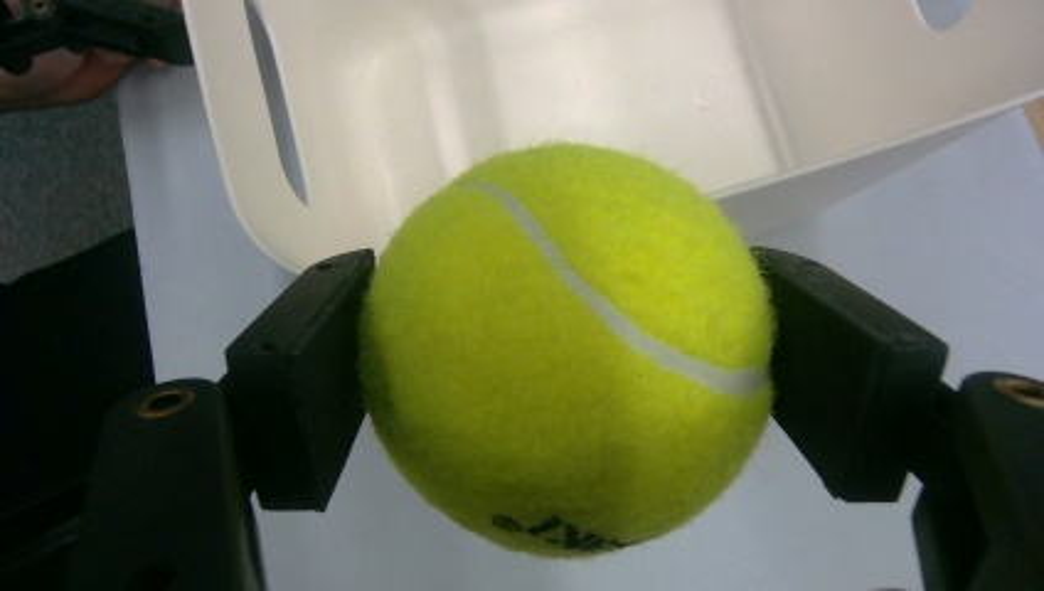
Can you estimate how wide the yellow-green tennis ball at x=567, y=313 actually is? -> Just about 6 cm.
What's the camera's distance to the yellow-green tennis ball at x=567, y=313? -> The depth is 7 cm.
